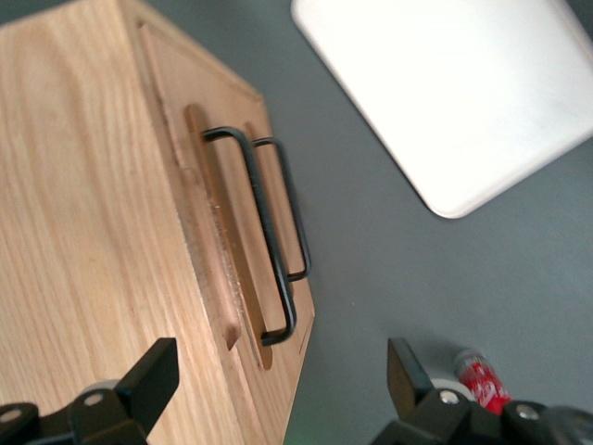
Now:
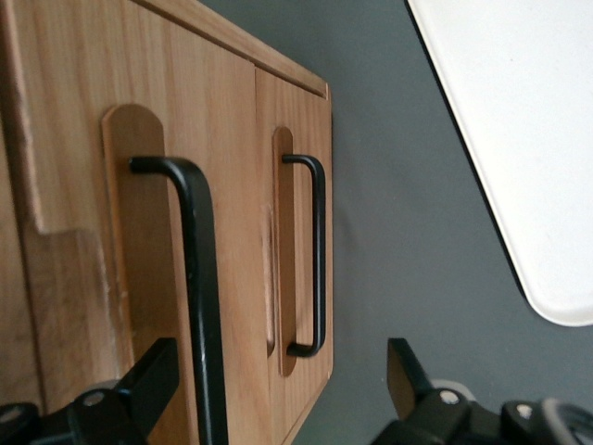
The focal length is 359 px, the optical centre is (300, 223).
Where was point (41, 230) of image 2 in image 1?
[179, 166]
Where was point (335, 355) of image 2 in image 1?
[314, 298]
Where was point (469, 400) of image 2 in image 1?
on the gripper
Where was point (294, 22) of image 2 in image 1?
[222, 53]
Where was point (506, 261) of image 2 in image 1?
[411, 188]
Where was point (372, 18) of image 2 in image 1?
[280, 41]
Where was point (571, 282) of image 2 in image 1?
[452, 189]
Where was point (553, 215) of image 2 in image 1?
[430, 149]
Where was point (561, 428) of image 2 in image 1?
on the gripper
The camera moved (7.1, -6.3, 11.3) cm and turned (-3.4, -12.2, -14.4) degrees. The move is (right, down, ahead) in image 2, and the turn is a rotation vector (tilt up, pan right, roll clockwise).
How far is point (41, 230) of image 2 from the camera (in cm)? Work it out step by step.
In image 1: (179, 166)
Lens distortion: small
Corrected for the turn = (179, 166) rotated by (3.4, 12.2, 14.4) degrees = (278, 129)
Parallax in x = 278 - 41 = 237 px
Pixels from centre = 278 - 300 = -22 px
Depth = (focal length · move right - pixels from centre · move ahead) / parallax = (359 · 7.1 - (-22) · 11.3) / 237 = (2548.9 - (-248.6)) / 237 = 2797.5 / 237 = 11.8 cm
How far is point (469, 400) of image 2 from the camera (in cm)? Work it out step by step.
In image 1: it moves with the camera, so can't triangulate
Depth ≈ 9.5 cm
